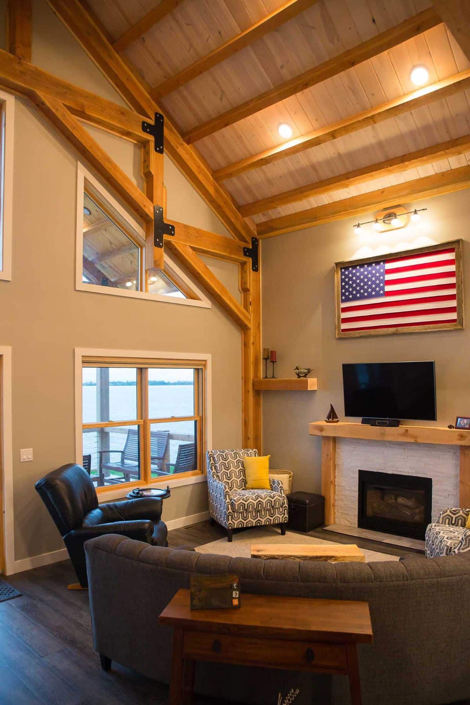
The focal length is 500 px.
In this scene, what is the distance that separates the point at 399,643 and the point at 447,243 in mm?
4178

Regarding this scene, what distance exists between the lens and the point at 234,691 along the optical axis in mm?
2449

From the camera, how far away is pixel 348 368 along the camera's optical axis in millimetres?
5914

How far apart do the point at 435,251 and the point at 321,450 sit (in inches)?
106

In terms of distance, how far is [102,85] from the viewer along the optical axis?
5387 mm

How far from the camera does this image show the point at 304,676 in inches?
91.9

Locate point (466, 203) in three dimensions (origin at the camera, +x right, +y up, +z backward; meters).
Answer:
(2.43, 1.57, -5.28)

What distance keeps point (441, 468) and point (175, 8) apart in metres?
5.32

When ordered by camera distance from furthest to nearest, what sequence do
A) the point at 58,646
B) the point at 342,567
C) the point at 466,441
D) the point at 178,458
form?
the point at 178,458, the point at 466,441, the point at 58,646, the point at 342,567

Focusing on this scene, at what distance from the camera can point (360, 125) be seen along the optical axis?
513 cm

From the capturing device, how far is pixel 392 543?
5223mm

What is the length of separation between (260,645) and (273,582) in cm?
31

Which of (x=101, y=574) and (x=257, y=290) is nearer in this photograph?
(x=101, y=574)

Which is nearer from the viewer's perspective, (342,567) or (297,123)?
(342,567)

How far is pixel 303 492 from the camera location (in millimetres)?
6211

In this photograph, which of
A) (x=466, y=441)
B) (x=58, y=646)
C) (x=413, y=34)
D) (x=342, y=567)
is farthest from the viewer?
(x=466, y=441)

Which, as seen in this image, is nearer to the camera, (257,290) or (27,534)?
(27,534)

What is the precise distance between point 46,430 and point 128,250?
2.19 m

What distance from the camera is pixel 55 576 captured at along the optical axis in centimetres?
431

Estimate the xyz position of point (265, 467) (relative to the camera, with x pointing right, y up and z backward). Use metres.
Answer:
(0.36, -1.37, -5.97)

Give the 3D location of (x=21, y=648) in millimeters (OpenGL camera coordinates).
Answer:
(-1329, -1843, -3119)

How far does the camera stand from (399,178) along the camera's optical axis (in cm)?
569

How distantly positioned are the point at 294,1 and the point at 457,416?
4.21 m
